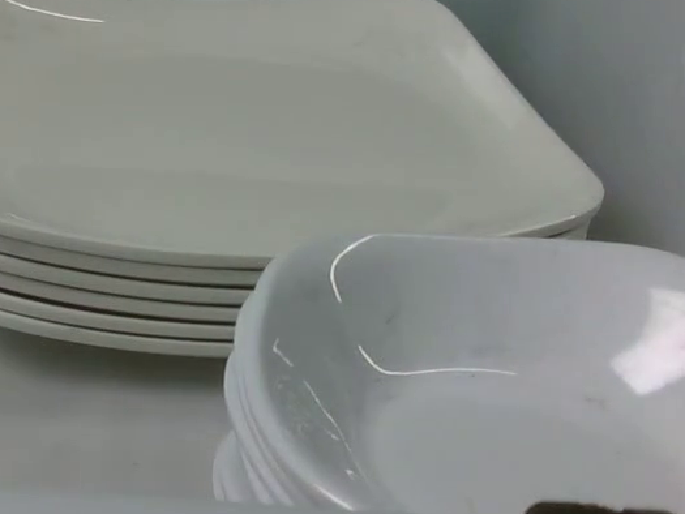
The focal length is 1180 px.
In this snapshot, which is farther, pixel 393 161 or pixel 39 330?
pixel 393 161

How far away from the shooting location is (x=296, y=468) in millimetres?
231

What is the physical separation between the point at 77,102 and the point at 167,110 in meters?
0.037

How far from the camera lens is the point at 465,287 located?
0.995 feet

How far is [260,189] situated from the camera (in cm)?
42.8

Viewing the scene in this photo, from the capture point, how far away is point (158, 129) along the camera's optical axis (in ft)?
1.504

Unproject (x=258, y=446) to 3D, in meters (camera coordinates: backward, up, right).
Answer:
(-0.244, -0.040, -0.017)

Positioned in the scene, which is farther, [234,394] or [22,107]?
[22,107]

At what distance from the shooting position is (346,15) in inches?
22.19

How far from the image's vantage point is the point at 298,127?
1.572 ft

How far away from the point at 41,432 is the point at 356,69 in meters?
0.245

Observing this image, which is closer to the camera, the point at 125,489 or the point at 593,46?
the point at 125,489

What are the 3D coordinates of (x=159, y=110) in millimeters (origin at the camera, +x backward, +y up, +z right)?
(-472, 60, -73)

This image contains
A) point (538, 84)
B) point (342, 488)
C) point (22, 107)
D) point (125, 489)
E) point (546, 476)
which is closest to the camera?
point (342, 488)

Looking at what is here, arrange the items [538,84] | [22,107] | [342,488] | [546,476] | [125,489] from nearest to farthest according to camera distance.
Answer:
[342,488], [546,476], [125,489], [22,107], [538,84]

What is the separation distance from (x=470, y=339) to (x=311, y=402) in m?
0.051

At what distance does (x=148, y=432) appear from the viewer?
14.40 inches

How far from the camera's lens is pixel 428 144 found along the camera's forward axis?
477mm

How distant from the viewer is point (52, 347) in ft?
1.313

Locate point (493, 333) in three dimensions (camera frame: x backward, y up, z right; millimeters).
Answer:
(-301, -19, 37)

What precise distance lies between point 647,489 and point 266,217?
18.0 centimetres

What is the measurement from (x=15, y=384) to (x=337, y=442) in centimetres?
15.4

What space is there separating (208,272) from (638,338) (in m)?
0.128
